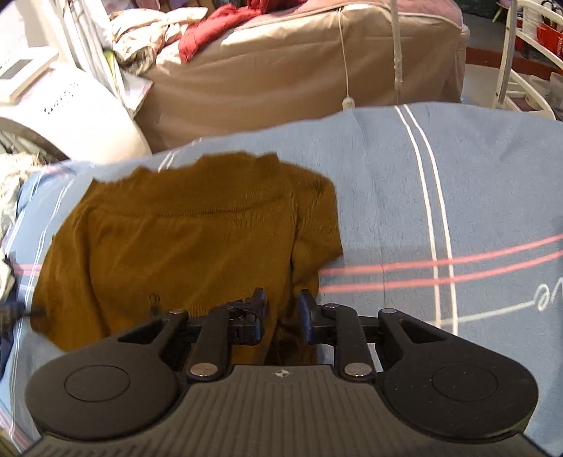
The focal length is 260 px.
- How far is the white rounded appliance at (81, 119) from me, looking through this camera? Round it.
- I'd say 63 cm.
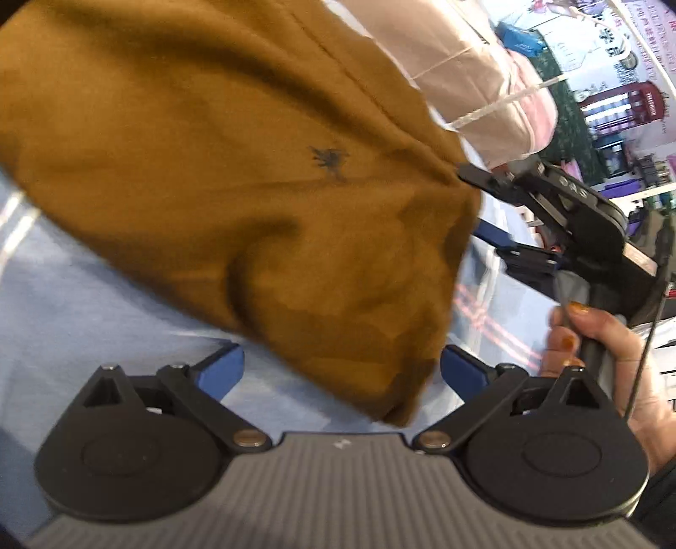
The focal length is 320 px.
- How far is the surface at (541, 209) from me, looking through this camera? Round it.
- I'd say 15 cm.
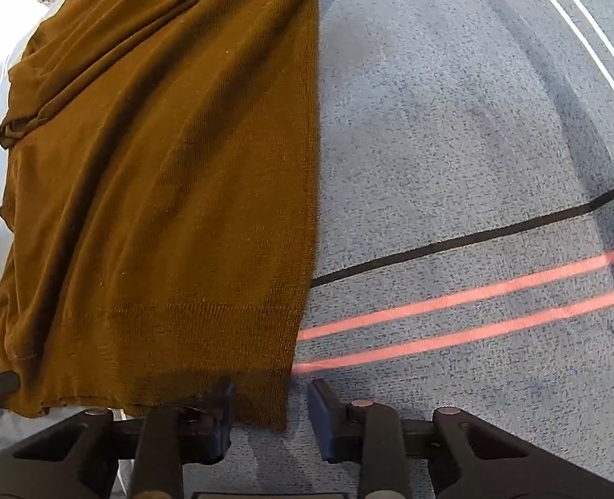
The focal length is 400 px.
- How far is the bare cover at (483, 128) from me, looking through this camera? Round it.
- I'd say 14 cm.
